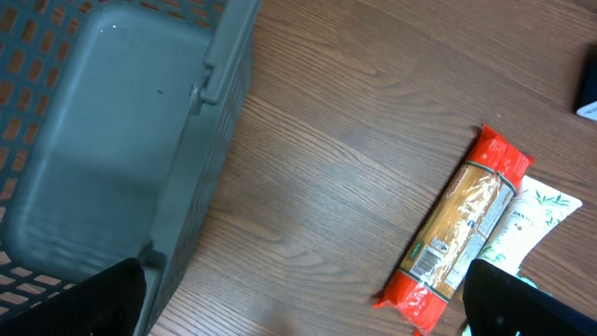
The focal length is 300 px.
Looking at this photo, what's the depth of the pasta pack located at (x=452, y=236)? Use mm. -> 407 mm.
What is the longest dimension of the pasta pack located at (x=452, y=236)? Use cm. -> 28.0 cm.
